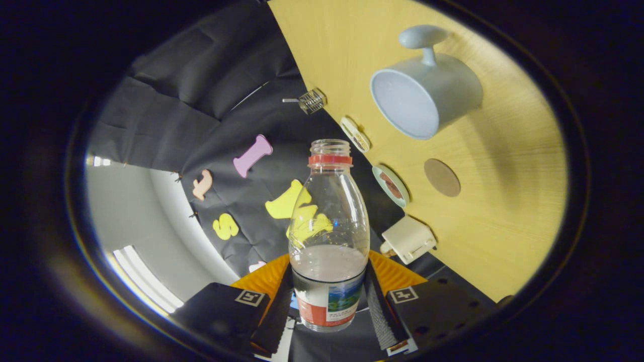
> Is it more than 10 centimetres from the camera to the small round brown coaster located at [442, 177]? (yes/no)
yes
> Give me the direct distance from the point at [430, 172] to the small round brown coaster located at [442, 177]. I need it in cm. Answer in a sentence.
The distance from the point at [430, 172] to the small round brown coaster located at [442, 177] is 3.5 centimetres.
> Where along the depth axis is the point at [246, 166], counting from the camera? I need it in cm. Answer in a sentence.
The range from the camera to the point at [246, 166] is 93.4 centimetres.
